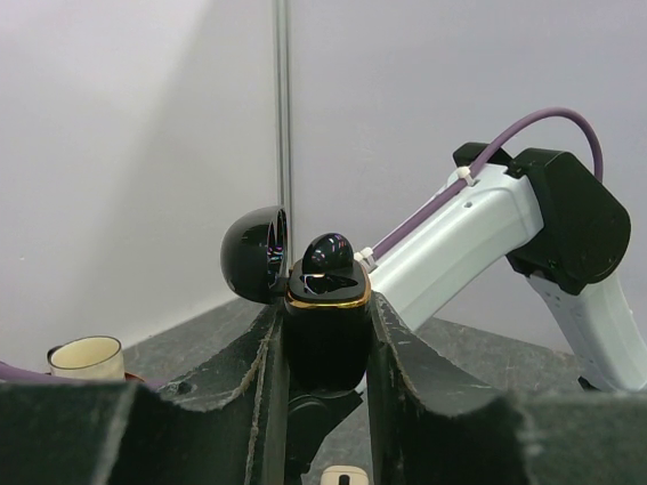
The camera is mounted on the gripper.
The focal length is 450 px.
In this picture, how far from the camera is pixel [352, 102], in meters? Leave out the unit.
0.966
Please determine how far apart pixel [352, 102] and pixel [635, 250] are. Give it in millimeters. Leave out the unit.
605
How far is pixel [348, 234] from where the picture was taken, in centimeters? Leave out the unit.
104.6
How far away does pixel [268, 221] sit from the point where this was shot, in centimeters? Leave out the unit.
12.2
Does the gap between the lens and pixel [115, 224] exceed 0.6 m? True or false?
true
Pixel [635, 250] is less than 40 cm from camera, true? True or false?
false
